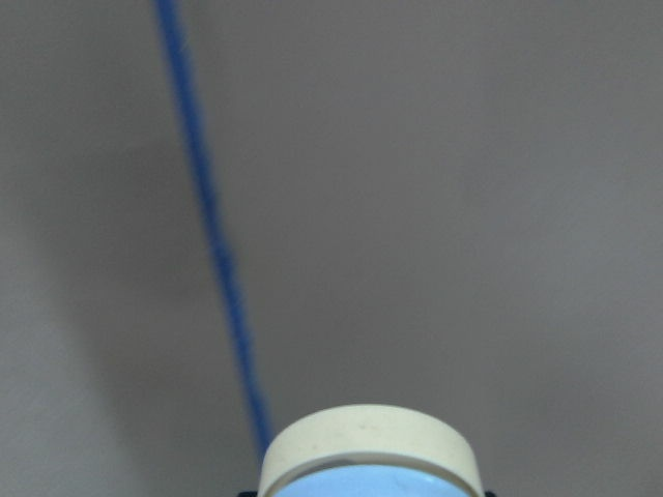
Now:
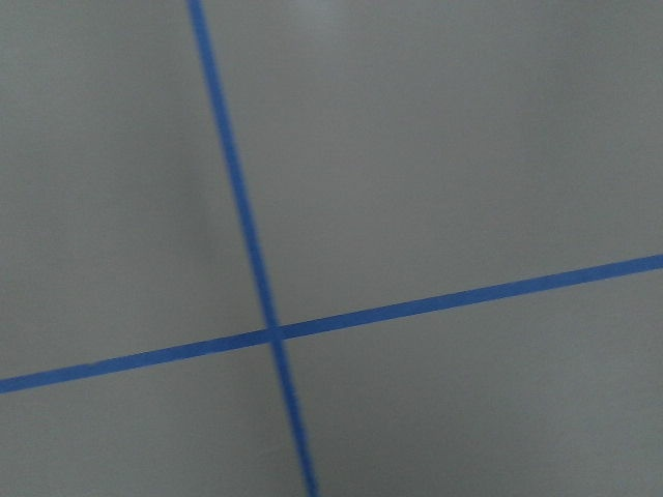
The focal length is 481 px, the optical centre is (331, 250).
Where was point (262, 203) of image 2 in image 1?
out of view
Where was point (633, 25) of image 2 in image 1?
out of view
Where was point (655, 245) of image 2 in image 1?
out of view
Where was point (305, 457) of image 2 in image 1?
[189, 135]
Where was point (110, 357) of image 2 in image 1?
out of view
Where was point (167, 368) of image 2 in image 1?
out of view
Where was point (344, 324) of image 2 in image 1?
out of view
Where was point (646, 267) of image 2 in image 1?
out of view
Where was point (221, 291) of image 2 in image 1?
out of view
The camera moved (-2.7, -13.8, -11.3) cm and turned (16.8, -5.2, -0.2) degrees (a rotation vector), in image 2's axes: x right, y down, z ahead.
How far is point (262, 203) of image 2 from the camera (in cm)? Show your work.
Match in image 1: out of view, so can't triangulate
Estimated depth ≈ 34.4 cm
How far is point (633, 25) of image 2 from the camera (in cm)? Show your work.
Match in image 1: out of view, so can't triangulate
Estimated depth ≈ 33.6 cm
